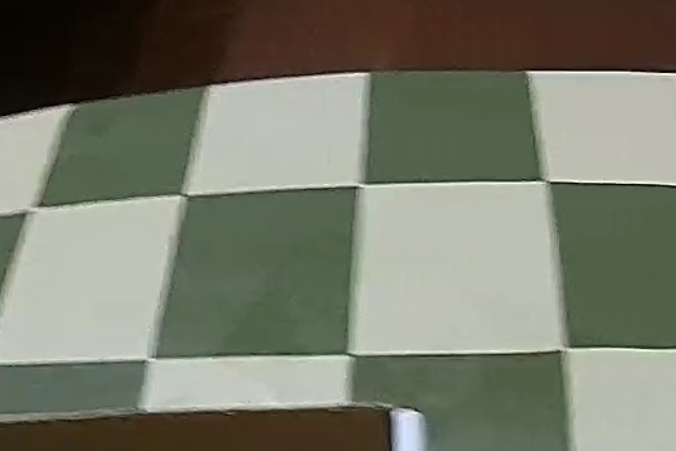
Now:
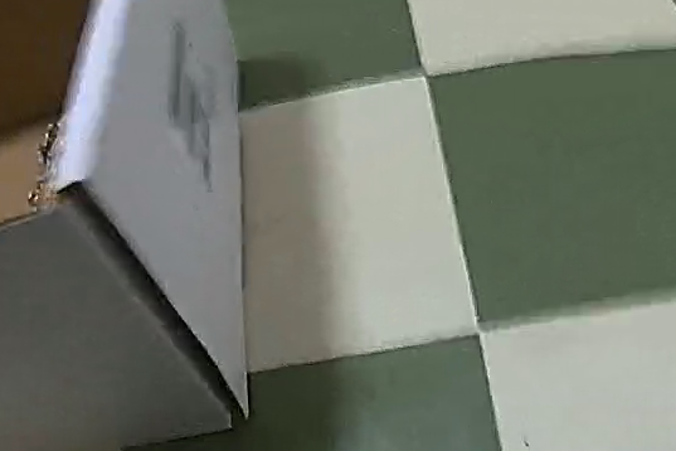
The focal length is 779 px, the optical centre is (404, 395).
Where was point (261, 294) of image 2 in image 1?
out of view
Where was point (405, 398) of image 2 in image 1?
out of view
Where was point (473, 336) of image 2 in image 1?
out of view
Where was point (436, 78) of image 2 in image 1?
out of view
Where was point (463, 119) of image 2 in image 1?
out of view
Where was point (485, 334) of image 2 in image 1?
out of view
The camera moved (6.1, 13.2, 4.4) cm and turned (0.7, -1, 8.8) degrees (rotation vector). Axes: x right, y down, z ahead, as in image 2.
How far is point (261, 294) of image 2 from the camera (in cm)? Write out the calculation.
Match in image 1: out of view, so can't triangulate
Depth ≈ 16.5 cm
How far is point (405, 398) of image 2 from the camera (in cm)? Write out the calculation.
Match in image 1: out of view, so can't triangulate
Depth ≈ 14.9 cm
